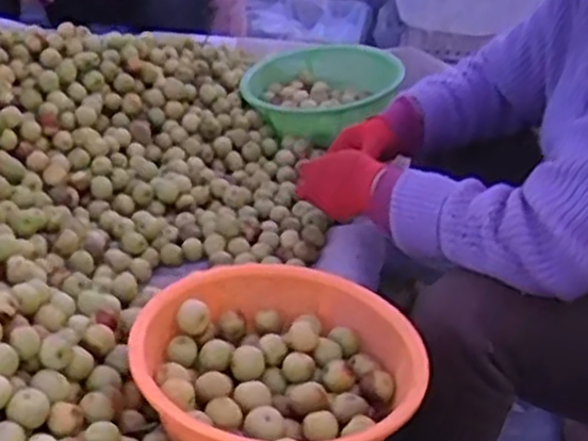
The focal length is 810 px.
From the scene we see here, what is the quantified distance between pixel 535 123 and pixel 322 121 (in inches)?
13.34

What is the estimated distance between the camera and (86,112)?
123.2cm

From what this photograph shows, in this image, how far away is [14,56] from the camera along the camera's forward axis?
120.6 centimetres

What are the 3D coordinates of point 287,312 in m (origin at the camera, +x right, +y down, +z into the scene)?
(-0.008, 0.104, 0.910)

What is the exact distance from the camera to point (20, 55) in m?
1.214

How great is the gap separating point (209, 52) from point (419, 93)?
541 mm

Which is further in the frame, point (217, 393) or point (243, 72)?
point (243, 72)

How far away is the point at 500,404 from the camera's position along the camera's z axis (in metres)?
0.867

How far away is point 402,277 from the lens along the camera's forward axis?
1.388 meters

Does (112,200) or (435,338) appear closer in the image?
(435,338)

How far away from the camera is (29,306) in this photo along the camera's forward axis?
772mm

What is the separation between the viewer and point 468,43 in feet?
8.807

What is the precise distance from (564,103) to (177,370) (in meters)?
0.609

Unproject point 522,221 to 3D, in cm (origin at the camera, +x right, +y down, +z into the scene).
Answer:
(22.7, 0.1, 80.5)

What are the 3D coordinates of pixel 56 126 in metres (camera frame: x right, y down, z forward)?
(-0.343, -0.136, 1.174)

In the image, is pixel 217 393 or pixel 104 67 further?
pixel 104 67

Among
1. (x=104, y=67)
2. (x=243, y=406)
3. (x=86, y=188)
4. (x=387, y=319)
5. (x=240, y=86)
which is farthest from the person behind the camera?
(x=240, y=86)

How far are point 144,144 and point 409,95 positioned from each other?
0.413 metres

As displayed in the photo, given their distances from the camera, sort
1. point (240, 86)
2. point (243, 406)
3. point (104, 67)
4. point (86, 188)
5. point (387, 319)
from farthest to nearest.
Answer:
point (240, 86) > point (104, 67) > point (86, 188) > point (387, 319) > point (243, 406)

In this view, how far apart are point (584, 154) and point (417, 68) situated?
178.7cm

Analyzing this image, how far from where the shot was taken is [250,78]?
4.899 feet

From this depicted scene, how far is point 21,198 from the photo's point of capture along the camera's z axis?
3.283ft

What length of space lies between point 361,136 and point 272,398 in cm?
48.7
